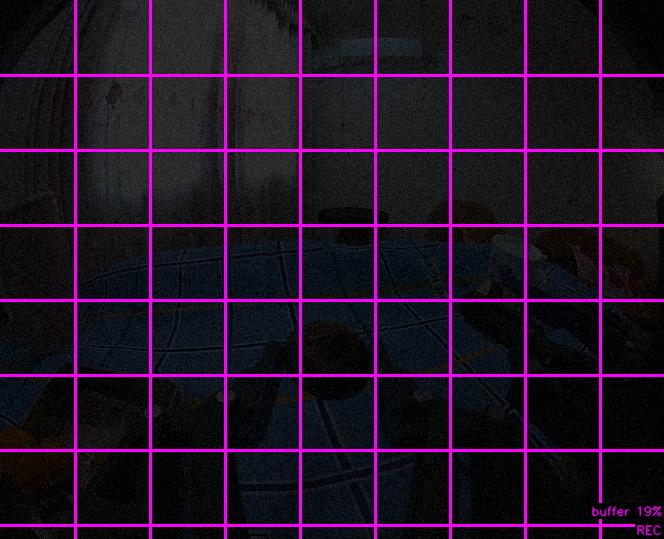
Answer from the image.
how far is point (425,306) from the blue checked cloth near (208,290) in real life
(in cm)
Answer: Close to 30.7 centimeters.
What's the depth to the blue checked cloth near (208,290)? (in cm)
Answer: 32.9 centimeters from the camera.
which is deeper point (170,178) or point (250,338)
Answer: My answer is point (170,178).
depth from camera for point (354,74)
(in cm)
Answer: It's 189.3 centimeters away.
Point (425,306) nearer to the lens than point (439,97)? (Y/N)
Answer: Y
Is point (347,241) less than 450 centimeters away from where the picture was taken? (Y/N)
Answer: Y
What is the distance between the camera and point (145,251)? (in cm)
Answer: It's roughly 92.6 centimeters from the lens.
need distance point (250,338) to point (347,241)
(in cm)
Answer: That's roughly 187.9 centimeters.
